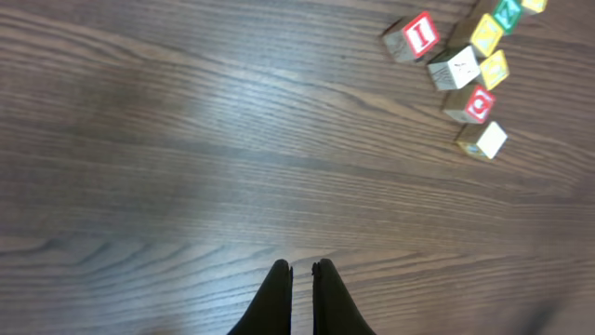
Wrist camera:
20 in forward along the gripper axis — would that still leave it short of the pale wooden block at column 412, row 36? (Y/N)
N
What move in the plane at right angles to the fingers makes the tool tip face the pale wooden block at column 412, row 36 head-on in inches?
Right 3.9 in; up 2.4 in
